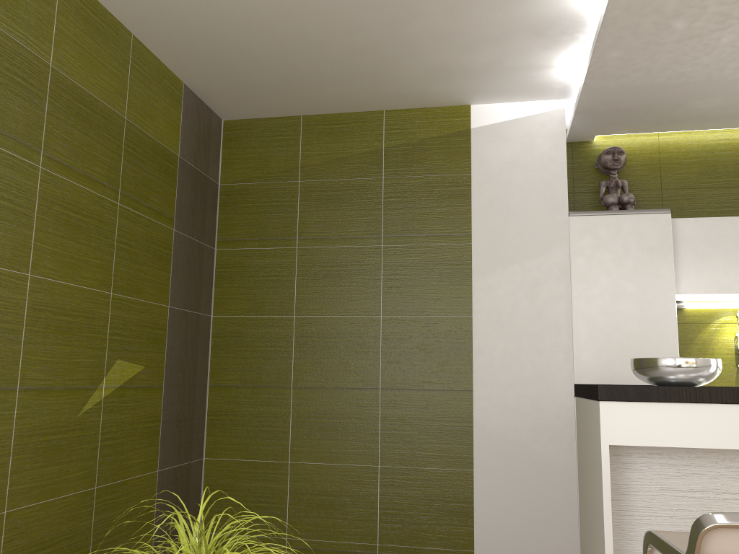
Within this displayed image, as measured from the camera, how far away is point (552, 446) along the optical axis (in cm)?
341

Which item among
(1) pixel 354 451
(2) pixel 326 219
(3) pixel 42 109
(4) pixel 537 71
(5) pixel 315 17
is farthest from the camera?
(2) pixel 326 219

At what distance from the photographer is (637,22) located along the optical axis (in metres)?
2.73

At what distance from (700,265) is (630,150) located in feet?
2.99

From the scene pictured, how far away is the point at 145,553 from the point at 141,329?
2.02 meters

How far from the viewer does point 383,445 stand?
3574 mm

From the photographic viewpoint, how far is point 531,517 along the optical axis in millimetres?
3373

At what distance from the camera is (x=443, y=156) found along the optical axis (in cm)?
377

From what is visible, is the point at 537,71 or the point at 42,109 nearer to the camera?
the point at 42,109

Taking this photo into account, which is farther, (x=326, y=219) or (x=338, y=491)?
(x=326, y=219)

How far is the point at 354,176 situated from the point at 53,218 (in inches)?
71.7

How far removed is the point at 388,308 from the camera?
369 cm

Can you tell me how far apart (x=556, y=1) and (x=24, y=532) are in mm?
2973

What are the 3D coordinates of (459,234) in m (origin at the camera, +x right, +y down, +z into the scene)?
(0.52, -0.25, 3.68)

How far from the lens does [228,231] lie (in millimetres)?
3957

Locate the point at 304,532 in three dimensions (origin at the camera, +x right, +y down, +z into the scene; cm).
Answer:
(-37, 143, 358)

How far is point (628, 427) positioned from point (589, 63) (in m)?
1.84

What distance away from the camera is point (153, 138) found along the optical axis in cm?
324

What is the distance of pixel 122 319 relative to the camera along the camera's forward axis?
116 inches

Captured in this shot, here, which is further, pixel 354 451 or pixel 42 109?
pixel 354 451

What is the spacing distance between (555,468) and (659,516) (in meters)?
1.17

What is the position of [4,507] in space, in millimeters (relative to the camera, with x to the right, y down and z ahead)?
(-1270, 803, 2229)

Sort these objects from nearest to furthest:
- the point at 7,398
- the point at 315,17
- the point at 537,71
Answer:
1. the point at 7,398
2. the point at 315,17
3. the point at 537,71
